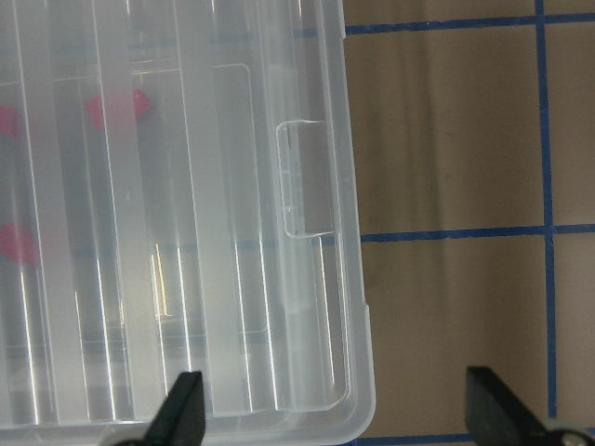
required lateral move for the red block near 13,245:
Left
fingers-to-red block near 13,245 vertical offset, tool frame:
Up by 0.6 inches
the red block near 13,245 offset from the gripper tips along pointing direction:
8.4 inches
